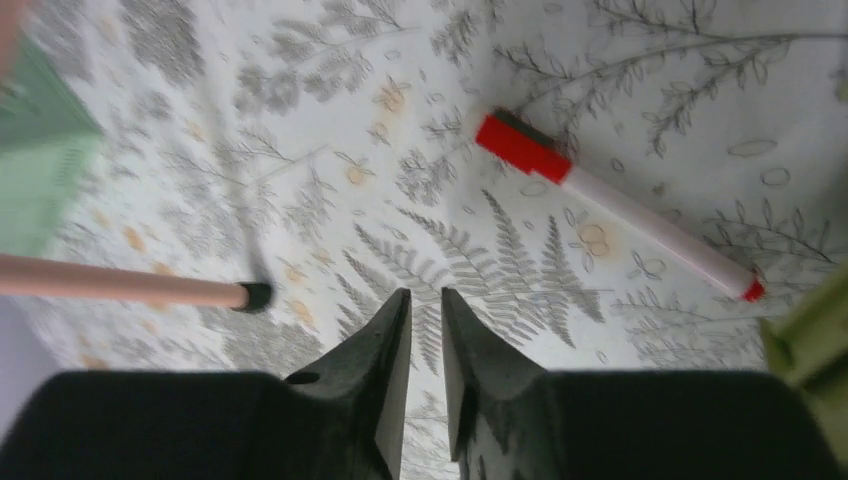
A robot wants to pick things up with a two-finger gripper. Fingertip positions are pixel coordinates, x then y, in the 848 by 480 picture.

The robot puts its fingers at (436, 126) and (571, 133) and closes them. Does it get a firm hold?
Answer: No

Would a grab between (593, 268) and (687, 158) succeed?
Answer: No

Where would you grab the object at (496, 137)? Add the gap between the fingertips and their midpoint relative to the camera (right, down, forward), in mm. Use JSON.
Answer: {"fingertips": [[532, 200], [584, 125]], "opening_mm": 33, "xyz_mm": [45, -28, 152]}

